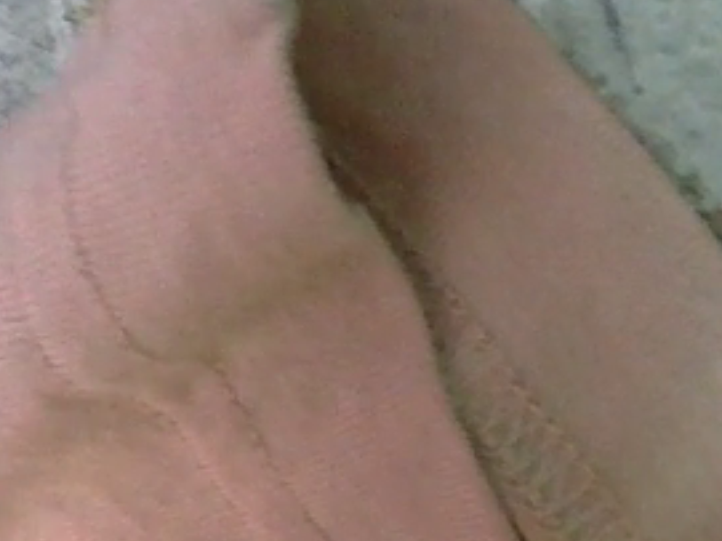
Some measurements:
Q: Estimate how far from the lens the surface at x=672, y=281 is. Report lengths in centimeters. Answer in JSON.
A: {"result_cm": 8.6}
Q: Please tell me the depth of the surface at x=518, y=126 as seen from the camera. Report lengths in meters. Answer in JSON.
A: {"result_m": 0.087}
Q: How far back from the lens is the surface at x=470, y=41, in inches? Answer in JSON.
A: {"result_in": 3.4}
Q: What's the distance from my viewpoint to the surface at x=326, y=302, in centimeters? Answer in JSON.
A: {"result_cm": 9.2}
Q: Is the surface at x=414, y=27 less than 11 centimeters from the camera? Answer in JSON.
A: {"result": true}
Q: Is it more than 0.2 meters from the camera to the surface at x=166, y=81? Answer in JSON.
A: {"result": false}
